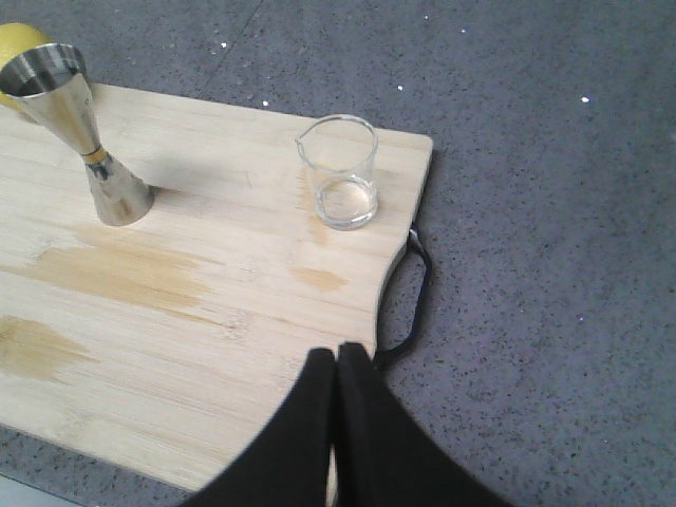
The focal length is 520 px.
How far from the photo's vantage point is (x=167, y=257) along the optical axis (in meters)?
0.34

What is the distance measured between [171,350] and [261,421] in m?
0.07

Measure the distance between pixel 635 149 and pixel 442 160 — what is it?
0.473ft

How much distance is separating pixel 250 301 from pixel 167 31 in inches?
13.88

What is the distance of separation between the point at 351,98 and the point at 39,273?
0.28 metres

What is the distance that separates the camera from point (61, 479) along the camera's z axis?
276 millimetres

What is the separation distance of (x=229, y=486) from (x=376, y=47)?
482 millimetres

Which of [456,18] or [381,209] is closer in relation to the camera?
[381,209]

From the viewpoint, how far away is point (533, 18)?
0.50 meters

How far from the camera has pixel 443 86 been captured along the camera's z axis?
0.45 meters

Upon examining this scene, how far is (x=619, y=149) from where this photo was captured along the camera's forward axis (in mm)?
396

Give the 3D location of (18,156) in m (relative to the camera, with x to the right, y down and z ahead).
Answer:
(-0.253, -0.067, 0.407)

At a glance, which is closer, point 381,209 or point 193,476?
point 193,476

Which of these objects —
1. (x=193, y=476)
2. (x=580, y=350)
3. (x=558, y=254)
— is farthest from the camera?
(x=558, y=254)

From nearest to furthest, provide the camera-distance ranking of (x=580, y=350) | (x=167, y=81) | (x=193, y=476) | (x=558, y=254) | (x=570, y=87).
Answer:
(x=193, y=476) → (x=580, y=350) → (x=558, y=254) → (x=570, y=87) → (x=167, y=81)

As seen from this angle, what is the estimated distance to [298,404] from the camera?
87mm

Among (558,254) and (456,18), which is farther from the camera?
(456,18)

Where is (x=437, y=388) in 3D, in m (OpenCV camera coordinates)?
(0.054, 0.083, 0.296)

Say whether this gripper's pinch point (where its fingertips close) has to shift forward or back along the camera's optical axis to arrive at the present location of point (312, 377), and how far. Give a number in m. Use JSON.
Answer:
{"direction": "back", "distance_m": 0.021}

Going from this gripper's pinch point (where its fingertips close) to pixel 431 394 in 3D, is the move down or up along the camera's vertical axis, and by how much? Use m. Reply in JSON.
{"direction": "down", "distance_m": 0.054}

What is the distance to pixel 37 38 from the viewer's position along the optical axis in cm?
40.4

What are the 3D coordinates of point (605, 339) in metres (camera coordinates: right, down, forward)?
(0.155, 0.057, 0.307)

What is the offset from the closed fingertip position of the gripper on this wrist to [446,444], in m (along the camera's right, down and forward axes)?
(0.055, 0.076, 0.161)

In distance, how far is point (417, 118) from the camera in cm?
43.1

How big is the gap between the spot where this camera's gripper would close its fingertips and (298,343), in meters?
0.18

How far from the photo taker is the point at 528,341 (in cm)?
30.9

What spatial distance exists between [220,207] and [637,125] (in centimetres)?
32.8
